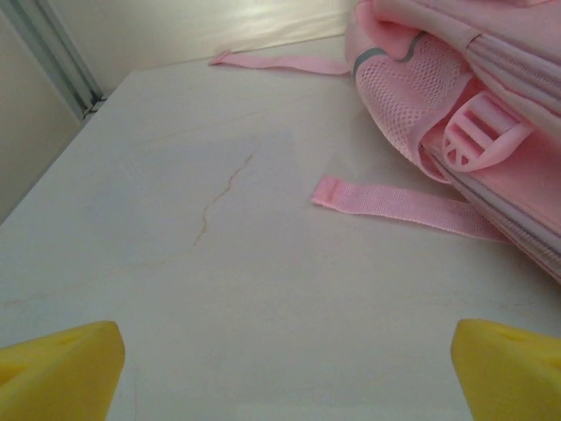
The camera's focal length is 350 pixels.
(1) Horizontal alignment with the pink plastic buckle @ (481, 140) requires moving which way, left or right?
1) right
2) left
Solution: 1
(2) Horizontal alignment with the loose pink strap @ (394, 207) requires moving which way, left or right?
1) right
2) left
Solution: 1
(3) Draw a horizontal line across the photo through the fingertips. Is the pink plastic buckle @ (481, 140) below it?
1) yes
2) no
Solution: 2
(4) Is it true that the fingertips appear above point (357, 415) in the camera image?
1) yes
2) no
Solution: 1
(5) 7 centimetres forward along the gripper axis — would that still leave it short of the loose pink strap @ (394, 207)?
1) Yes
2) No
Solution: 1
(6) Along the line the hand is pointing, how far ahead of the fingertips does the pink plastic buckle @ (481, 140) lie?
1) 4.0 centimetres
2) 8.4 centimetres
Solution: 2
